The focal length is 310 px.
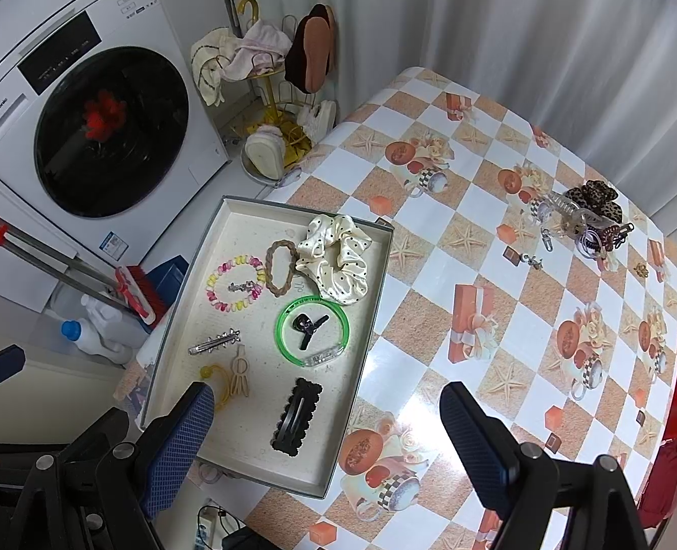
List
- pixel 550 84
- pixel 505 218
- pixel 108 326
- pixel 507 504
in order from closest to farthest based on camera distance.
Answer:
pixel 507 504 → pixel 505 218 → pixel 550 84 → pixel 108 326

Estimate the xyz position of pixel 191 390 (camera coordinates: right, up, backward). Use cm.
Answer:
(-5.5, -4.2, -10.1)

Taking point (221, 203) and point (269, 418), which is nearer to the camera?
point (269, 418)

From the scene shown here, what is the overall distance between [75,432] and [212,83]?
1093 millimetres

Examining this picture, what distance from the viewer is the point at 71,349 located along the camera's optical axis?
0.643 metres

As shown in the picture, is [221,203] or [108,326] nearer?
[221,203]

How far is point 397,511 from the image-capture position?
258mm

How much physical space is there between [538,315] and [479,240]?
12.5cm

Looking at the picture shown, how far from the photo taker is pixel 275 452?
283 millimetres

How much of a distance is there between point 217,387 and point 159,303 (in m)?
0.692

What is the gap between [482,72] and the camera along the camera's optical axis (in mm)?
577

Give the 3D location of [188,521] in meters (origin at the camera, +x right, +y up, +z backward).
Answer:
(-0.467, -0.762, -0.658)

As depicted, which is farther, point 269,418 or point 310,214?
point 310,214

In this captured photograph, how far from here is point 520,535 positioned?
4.1cm

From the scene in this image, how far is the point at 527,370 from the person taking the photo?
0.313 m

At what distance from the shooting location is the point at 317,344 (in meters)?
0.325

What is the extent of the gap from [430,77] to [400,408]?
1.969 ft

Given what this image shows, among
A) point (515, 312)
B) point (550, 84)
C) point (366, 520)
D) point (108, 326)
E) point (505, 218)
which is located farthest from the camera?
point (108, 326)

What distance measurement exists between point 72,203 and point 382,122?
79.8 cm

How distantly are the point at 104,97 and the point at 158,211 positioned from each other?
1.557ft

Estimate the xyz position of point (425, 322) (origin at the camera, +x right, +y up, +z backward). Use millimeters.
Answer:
(98, -52, -339)

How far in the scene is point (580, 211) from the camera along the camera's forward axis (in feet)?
1.196

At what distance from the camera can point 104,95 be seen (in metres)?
0.512
